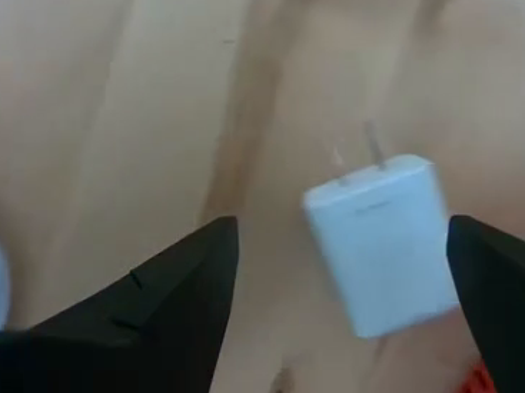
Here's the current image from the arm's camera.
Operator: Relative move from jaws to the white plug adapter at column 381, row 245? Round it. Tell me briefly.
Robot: The move is 0.01 metres right, 0.01 metres down and 0.02 metres forward.
